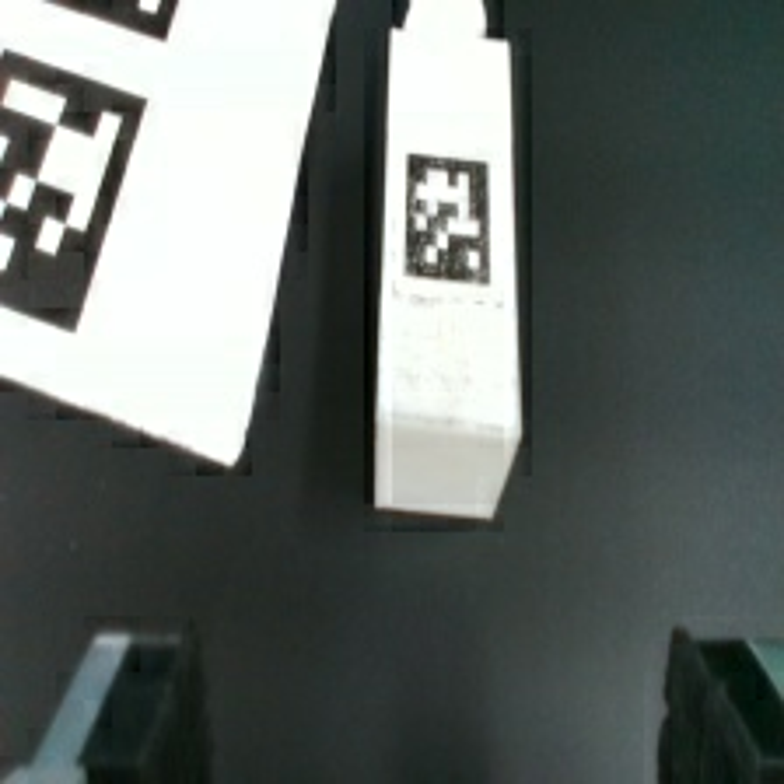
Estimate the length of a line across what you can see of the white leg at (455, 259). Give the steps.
Physical size: about 3.1 cm
Opposite edges: (383, 259), (516, 259)
Apparent size = 516 - 383 = 133 px
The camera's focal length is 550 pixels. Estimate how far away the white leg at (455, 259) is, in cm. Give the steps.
Depth = focal length * physical size / apparent size = 550 * 3.1 / 133 = 12.8 cm
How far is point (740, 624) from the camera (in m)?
0.139
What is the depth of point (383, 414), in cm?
11.6
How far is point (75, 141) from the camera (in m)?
0.166
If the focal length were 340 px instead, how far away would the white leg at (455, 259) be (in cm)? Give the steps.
Depth = focal length * physical size / apparent size = 340 * 3.1 / 133 = 7.9 cm
